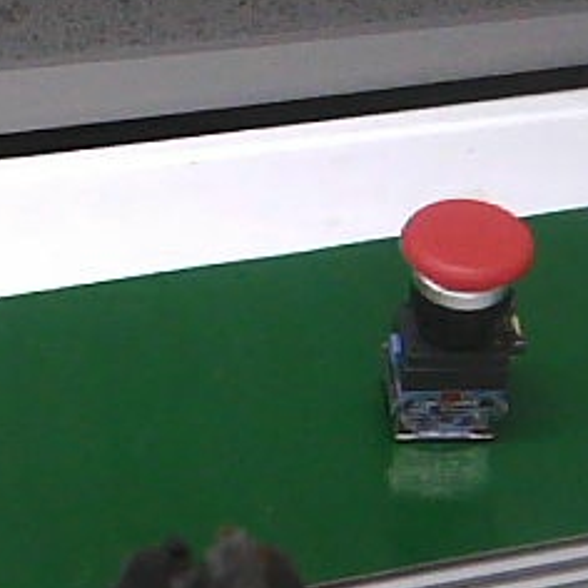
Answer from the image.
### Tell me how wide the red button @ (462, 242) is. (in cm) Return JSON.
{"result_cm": 4}

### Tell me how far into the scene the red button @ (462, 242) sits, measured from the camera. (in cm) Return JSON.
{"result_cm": 35}

